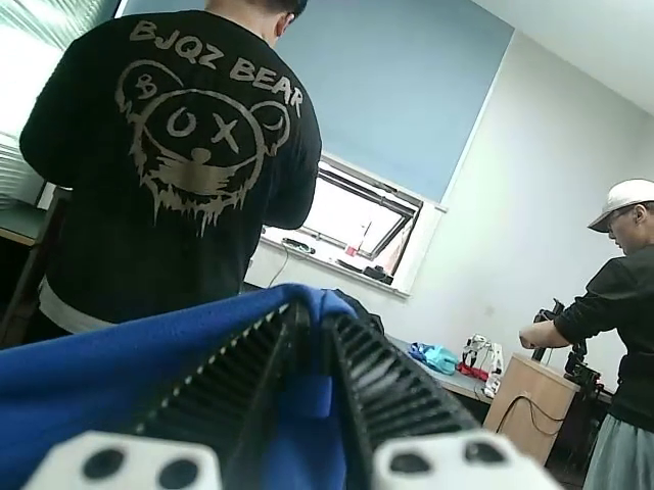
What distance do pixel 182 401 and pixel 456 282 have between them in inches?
107.93

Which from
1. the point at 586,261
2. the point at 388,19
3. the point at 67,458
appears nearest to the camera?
the point at 67,458

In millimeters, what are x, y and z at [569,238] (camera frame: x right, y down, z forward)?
(1455, -44, 2906)

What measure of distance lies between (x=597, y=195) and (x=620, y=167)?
0.807 feet

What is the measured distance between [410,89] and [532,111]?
2.629 ft

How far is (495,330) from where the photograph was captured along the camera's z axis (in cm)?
282.0

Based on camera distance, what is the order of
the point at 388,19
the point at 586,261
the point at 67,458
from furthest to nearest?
the point at 586,261
the point at 388,19
the point at 67,458

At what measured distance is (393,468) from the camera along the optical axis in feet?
0.236

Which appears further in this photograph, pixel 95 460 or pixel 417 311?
pixel 417 311

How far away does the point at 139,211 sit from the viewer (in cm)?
69.3

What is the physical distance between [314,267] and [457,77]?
4.374ft

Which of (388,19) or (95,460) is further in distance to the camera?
(388,19)

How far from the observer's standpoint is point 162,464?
0.070m

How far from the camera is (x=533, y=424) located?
208.1 centimetres

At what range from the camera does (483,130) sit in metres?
2.677

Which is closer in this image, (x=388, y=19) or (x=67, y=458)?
(x=67, y=458)

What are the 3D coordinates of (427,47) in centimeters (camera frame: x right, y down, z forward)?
(48.9, -108.1, 252.4)

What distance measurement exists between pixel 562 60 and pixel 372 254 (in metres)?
1.650

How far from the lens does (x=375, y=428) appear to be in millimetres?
84

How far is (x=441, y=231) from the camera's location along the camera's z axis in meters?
2.670

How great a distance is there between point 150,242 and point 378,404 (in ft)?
2.231

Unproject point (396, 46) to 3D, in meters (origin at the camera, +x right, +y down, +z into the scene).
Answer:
(0.316, -1.067, 2.475)

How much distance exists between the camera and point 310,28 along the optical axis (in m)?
2.345
